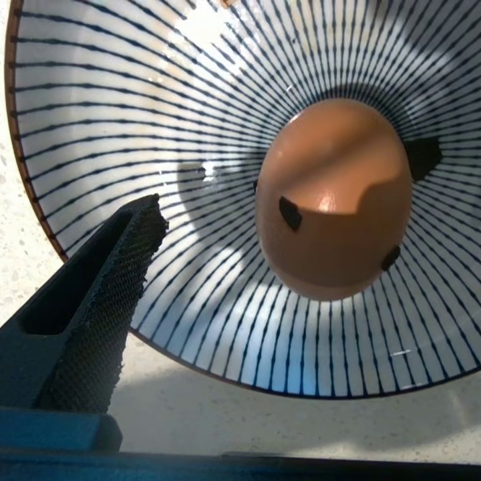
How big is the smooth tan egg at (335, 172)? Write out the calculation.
Physical size ≈ 5.5 cm
Edges: (326, 299), (341, 99)
Size in pixels = √((341 − 326)² + (299 − 99)²) = 201 px
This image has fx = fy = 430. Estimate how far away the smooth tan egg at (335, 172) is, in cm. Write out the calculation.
Distance from the camera = focal length × physical size / size in pixels = 430 × 5.5 / 201 = 11.8 cm
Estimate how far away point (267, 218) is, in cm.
11.6
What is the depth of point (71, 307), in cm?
8.6
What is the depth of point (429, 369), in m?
0.165
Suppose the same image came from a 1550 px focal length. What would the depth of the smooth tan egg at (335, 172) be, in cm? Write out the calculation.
Distance from the camera = focal length × physical size / size in pixels = 1550 × 5.5 / 201 = 42.4 cm
